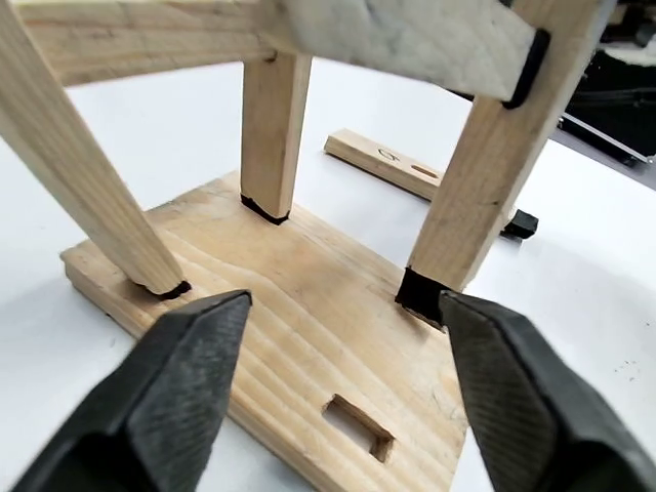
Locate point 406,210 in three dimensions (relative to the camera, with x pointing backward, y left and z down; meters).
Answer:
(-0.321, -0.071, -0.061)

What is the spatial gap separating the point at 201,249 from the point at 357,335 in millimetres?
109

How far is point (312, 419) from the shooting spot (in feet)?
0.448

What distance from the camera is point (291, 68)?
0.527ft

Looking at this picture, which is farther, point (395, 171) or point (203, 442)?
point (395, 171)

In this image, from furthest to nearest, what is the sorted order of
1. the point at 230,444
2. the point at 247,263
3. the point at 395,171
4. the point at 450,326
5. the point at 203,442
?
the point at 395,171, the point at 247,263, the point at 230,444, the point at 450,326, the point at 203,442

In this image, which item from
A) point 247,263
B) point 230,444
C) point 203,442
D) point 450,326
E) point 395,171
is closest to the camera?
point 203,442

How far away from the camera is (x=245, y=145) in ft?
0.664

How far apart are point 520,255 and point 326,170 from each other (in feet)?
0.719

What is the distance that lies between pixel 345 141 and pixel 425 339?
238 millimetres

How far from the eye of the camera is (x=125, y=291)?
0.526ft

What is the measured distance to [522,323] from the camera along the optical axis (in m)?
0.068

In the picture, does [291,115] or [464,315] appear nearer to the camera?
[464,315]

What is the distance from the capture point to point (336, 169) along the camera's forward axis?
1.115ft

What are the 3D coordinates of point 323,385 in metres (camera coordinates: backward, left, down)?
(-0.150, 0.007, 0.056)

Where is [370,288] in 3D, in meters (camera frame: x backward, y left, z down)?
(-0.206, -0.022, 0.013)

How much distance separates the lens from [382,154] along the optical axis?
0.339m

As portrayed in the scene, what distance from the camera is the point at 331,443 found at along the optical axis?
132 millimetres

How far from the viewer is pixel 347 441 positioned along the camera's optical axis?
0.134 m

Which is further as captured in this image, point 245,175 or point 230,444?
point 245,175

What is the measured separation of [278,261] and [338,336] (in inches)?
2.55

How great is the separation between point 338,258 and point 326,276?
0.020 m
